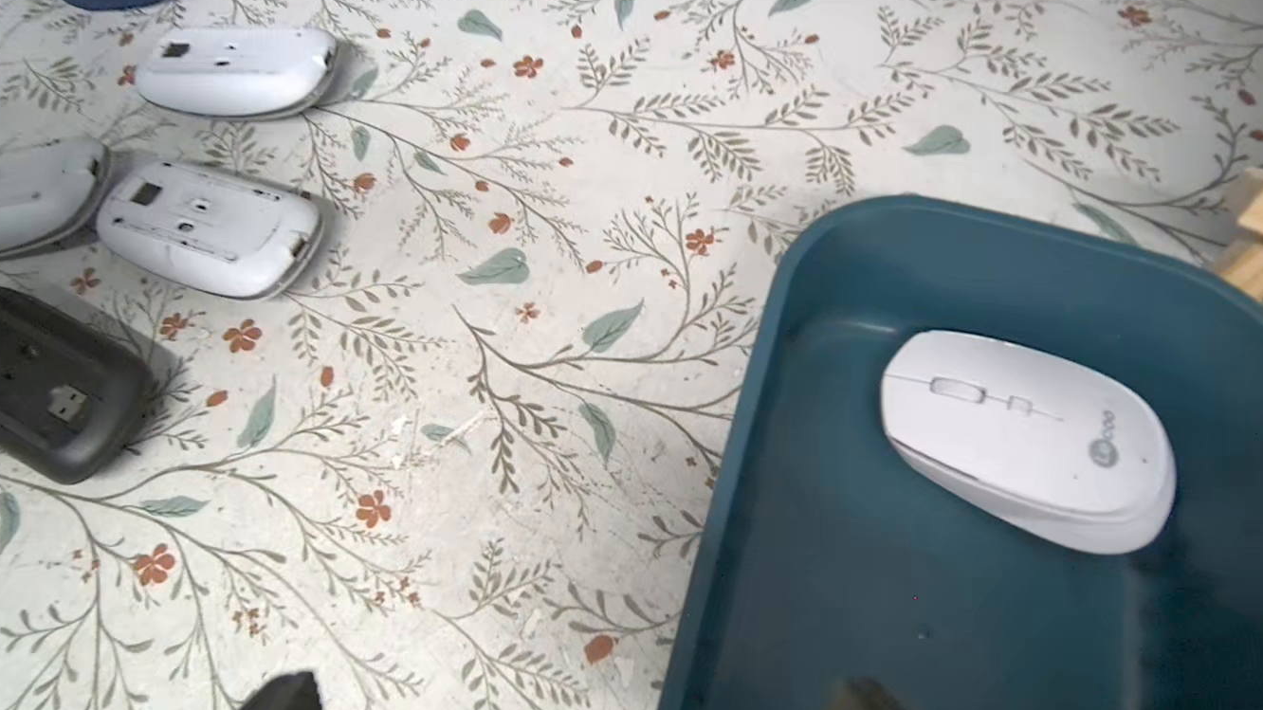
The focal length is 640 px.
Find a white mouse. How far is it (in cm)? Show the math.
Position in the image: (1009, 422)
Opposite edges: (993, 514), (1065, 361)
Apparent span = √((1065 − 993)² + (514 − 361)²) = 169 px
Physical span ≈ 5.8 cm
Depth = focal length × physical span / apparent span = 640 × 5.8 / 169 = 22.0 cm
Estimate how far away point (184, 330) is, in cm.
30.4
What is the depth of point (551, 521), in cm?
25.3
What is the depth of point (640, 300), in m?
0.29
